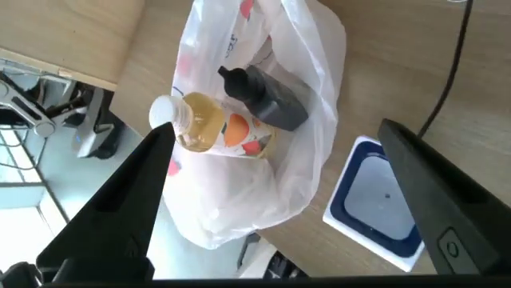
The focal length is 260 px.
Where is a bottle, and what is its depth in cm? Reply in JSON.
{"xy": [213, 130], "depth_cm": 28.9}
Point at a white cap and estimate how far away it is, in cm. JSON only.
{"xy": [171, 110], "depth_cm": 25.6}
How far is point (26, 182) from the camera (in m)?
2.32
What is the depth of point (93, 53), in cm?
57.9
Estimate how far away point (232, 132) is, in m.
0.30
